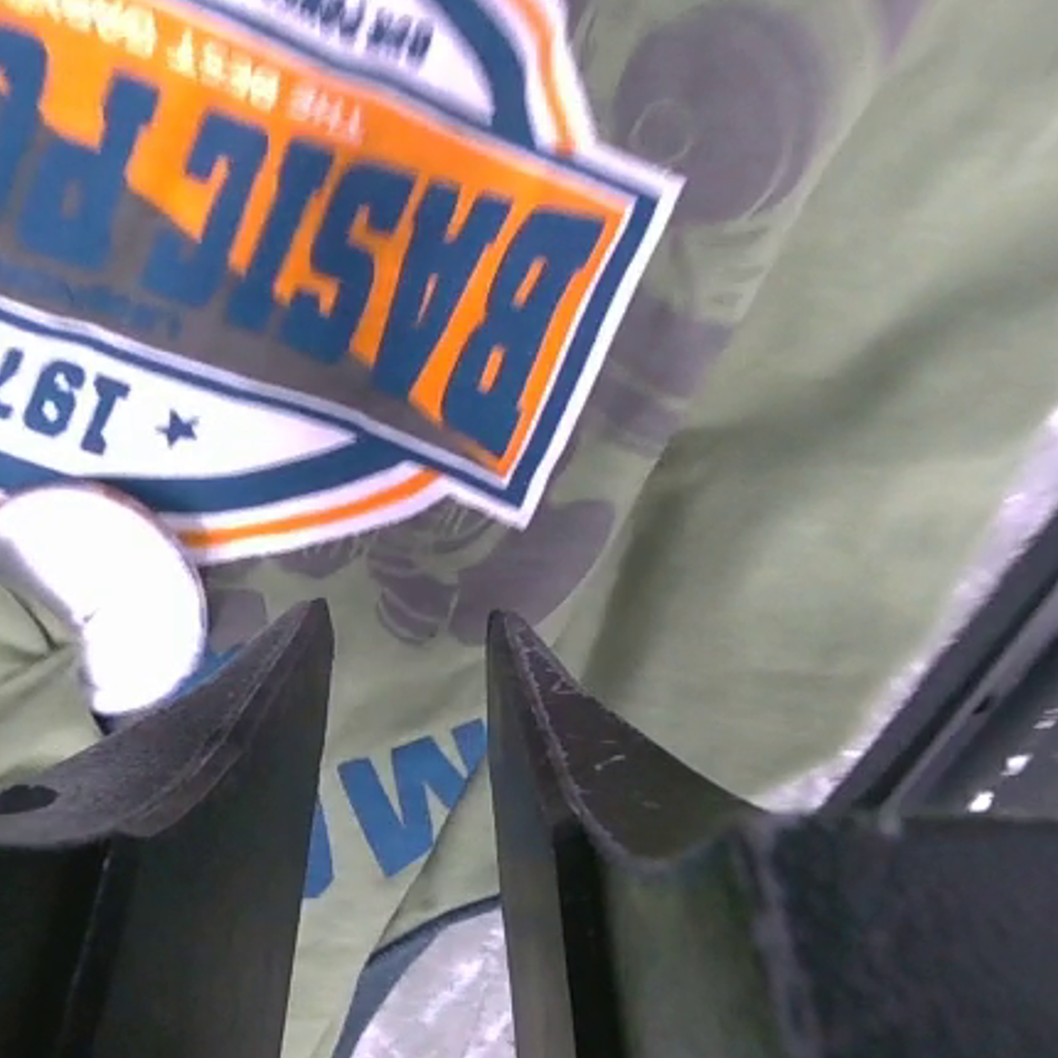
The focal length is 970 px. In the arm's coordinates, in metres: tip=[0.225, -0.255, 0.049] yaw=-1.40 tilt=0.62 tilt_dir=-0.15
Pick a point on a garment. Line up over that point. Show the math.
Garment: at (50, 195)
Where the gripper would land: (380, 571)
Gap right in the image ≈ -0.051 m
Gap up in the image ≈ 0.064 m
Image right, in the arm's axes = (cos(yaw), sin(yaw)) = (cos(-1.40), sin(-1.40)) = (0.170, -0.985)
Image up, in the arm's axes = (-sin(yaw), cos(yaw)) = (0.985, 0.170)
Move = gap right · image right + gap up · image up = -0.051 · (0.170, -0.985) + 0.064 · (0.985, 0.170) = (0.054, 0.061) m
New position = tip + move = (0.225, -0.255) + (0.054, 0.061) = (0.279, -0.194) m
Distance to move = √(0.054² + 0.061²) = 0.081 m
Lined up to begin with (within 0.02 m)? 0.081 ≥ 0.02, so no
